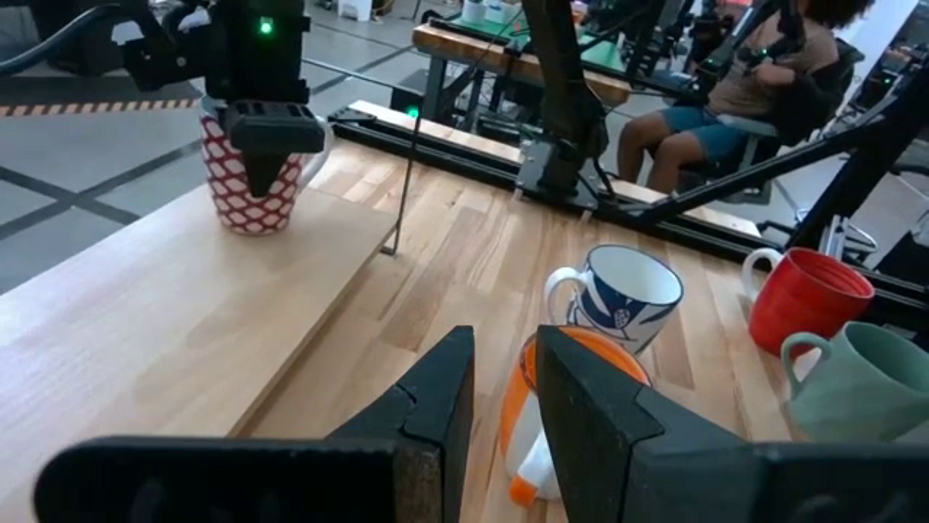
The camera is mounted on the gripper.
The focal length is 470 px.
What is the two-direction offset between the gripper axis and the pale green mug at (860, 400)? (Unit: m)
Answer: right by 0.324m, down by 0.188m
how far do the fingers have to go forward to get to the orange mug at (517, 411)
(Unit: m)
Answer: 0.153m
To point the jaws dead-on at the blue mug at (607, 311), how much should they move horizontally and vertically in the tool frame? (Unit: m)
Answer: right by 0.104m, down by 0.112m
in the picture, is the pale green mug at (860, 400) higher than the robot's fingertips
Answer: no
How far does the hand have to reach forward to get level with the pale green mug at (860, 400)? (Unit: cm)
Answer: 23.9cm
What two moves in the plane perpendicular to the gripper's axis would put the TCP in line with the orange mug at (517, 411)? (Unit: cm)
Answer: right by 2.1cm, down by 13.4cm
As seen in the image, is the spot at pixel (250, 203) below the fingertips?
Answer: no
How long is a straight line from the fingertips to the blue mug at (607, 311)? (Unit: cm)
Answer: 29.8cm
